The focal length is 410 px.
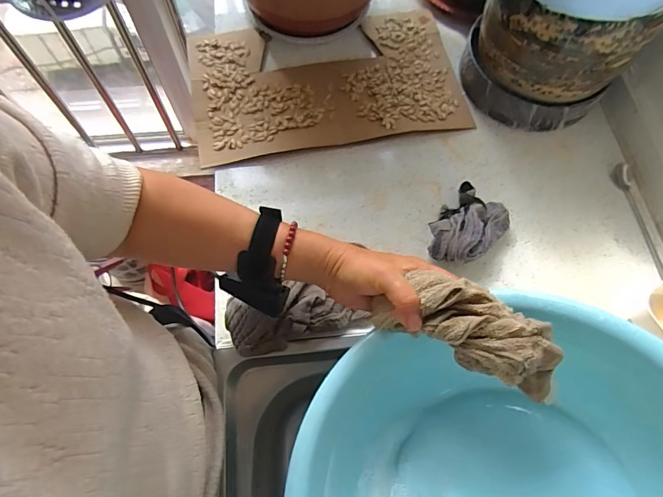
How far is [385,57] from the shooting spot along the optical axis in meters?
0.66

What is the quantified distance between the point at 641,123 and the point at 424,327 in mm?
478

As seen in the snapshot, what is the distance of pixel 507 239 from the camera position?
1.804 ft

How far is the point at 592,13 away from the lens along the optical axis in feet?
1.53

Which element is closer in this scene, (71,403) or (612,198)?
(71,403)

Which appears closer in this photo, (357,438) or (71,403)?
(71,403)

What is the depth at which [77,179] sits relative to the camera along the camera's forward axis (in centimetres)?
28.2

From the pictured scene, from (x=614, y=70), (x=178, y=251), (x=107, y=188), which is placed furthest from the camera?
(x=614, y=70)

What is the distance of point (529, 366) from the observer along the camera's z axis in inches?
13.09

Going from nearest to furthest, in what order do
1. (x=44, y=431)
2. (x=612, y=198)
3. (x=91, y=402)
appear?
(x=44, y=431) < (x=91, y=402) < (x=612, y=198)

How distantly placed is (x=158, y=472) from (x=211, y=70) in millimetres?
560

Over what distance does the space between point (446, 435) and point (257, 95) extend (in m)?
0.52

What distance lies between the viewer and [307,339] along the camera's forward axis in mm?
493

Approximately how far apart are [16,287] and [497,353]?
31.7 centimetres

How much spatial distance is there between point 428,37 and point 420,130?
0.19 metres

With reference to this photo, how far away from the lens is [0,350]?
0.19m

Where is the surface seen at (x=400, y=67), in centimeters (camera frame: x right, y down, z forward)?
(10.9, -28.5, 65.2)

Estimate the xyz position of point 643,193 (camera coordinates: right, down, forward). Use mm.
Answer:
(437, -77, 579)

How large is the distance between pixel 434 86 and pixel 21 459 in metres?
0.65

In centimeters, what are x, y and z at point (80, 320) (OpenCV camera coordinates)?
(-13.6, 3.9, 22.4)

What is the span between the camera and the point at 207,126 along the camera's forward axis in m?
0.60

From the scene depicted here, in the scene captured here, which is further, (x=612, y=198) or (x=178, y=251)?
(x=612, y=198)

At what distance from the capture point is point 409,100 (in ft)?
2.05
